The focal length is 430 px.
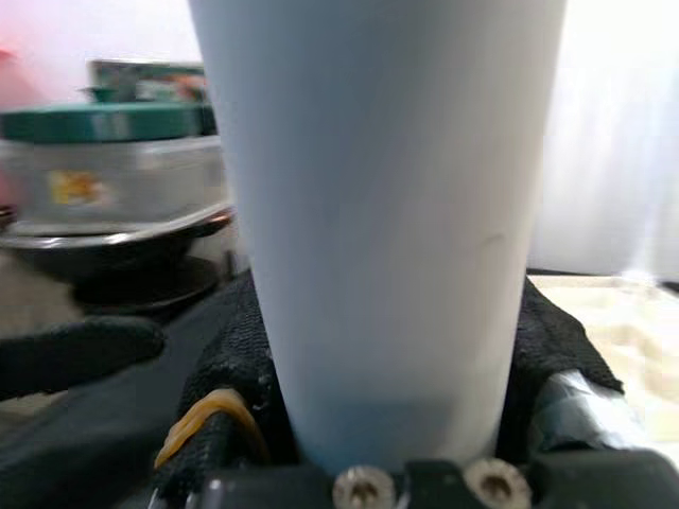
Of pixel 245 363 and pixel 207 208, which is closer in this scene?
pixel 245 363

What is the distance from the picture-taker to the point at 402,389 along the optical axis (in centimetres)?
6.0

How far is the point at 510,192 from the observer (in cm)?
5.3

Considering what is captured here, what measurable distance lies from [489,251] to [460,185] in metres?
0.012

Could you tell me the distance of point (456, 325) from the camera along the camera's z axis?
0.059m

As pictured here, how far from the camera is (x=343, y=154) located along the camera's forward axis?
47 millimetres

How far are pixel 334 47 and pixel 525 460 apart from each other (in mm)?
62

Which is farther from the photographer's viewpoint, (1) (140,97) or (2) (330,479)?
(1) (140,97)

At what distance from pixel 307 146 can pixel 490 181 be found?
0.072ft

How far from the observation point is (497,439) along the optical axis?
0.065 metres

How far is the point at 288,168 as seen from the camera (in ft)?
0.161

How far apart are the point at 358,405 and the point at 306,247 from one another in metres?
0.023

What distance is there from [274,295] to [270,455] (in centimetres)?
2.3

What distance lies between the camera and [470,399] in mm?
61

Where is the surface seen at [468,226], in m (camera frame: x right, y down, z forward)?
(0.016, -0.003, 0.052)

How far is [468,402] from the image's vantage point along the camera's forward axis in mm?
61

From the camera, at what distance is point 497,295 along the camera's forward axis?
0.061 meters

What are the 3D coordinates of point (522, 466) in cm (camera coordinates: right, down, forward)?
(2.6, 3.1, 6.0)

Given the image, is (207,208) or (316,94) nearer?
(316,94)

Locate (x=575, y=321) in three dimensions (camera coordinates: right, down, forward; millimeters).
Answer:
(38, 12, 69)
